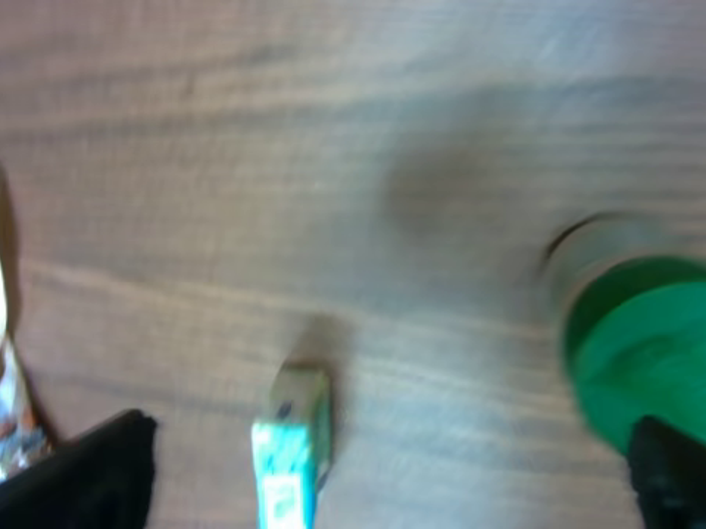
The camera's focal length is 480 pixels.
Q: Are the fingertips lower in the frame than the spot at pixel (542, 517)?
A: no
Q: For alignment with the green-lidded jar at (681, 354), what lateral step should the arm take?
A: 82 millimetres to the right
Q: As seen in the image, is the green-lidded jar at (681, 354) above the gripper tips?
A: yes
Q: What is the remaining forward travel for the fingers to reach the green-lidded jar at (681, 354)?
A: 46 millimetres
